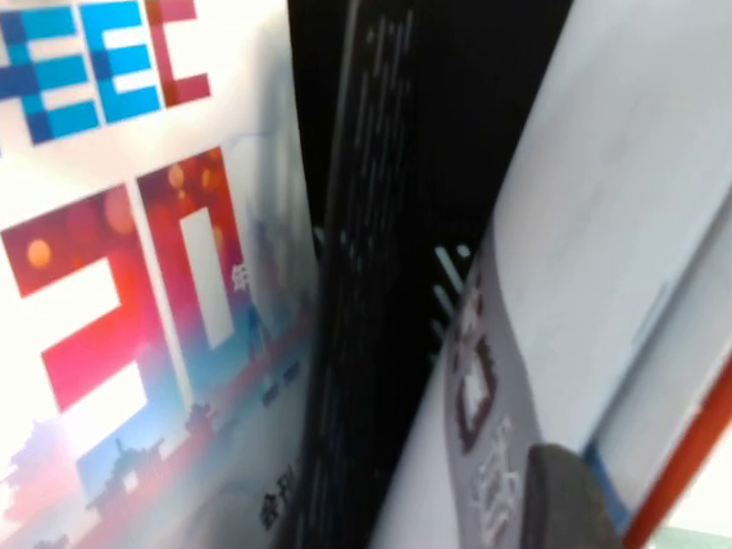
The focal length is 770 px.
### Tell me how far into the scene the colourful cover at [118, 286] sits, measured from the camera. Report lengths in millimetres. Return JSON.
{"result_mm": 209}

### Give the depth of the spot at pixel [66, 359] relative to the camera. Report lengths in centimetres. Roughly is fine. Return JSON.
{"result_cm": 19}

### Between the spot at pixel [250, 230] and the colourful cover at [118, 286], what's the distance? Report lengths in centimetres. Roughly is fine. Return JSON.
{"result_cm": 7}

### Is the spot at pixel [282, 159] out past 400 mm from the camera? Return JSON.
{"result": false}

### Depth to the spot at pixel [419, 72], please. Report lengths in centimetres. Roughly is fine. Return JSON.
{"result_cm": 31}

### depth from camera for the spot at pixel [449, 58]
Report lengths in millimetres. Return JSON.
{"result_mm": 311}

